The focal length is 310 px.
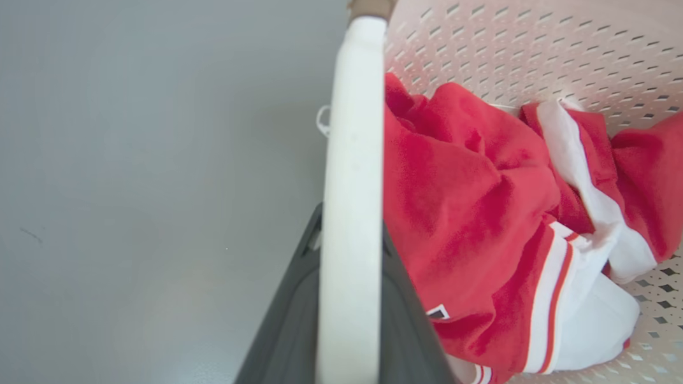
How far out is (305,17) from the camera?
0.299m

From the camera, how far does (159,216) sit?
0.779 feet

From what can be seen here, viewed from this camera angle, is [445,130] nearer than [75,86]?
Yes

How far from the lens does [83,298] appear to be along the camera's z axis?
21.7cm

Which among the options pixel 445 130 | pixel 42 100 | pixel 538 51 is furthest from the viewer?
pixel 42 100

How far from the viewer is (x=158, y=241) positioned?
9.20 inches

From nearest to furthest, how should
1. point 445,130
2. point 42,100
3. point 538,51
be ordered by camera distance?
point 445,130 → point 538,51 → point 42,100

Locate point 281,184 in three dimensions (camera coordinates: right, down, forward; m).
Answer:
(-0.047, -0.006, 0.241)

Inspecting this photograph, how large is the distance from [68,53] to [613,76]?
1.322 feet

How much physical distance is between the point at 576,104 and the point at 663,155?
59 millimetres

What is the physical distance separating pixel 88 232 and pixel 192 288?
9.4 cm

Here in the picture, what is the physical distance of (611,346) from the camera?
7.82 inches

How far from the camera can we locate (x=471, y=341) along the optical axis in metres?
0.153

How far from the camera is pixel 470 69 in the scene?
0.617 feet

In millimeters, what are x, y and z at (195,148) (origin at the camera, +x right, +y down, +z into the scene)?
(-121, -36, 253)

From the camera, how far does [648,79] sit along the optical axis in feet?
0.619

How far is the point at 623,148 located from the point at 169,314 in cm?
34.3

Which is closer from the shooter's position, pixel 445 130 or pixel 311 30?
pixel 445 130

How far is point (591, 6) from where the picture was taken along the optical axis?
15.7 cm

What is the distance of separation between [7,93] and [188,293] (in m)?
0.215

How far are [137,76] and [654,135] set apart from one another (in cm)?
38.4

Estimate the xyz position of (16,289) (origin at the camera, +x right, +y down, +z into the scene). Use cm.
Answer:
(-24.4, 7.3, 21.4)

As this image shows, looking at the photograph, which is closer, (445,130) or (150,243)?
(445,130)
